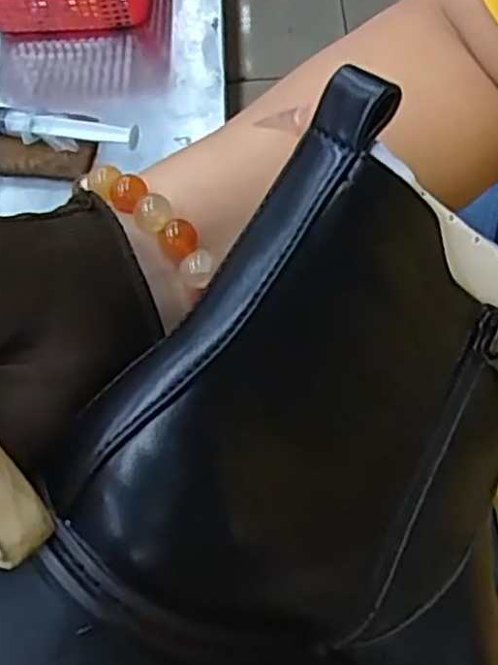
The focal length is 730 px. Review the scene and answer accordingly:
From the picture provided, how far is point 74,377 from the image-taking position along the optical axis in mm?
197

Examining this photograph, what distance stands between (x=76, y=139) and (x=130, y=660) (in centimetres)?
34.5

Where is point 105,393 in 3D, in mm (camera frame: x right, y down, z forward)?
(-38, 15, 196)

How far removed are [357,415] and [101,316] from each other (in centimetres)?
7.7

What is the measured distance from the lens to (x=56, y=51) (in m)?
0.52

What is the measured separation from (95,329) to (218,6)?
0.42 meters

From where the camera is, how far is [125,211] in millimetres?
218

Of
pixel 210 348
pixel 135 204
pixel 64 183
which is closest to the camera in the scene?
pixel 210 348

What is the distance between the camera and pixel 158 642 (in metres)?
0.20

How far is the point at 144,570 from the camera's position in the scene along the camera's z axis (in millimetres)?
200

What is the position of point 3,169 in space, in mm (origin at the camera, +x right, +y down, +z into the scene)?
(-160, -106, 462)

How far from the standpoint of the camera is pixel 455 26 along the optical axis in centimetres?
27.4

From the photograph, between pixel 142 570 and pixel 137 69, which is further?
pixel 137 69

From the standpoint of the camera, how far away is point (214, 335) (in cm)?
18.8

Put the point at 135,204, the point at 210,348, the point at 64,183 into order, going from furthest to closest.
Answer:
the point at 64,183, the point at 135,204, the point at 210,348

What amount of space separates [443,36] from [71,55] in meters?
0.33

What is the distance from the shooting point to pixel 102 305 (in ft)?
0.65

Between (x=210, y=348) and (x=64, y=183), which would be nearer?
(x=210, y=348)

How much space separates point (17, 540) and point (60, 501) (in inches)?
0.84

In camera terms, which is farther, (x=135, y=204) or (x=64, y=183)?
(x=64, y=183)

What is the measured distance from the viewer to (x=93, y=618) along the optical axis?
0.19 metres

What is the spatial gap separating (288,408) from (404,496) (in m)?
0.04

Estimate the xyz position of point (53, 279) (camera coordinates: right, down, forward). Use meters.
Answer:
(-0.052, -0.014, 0.194)
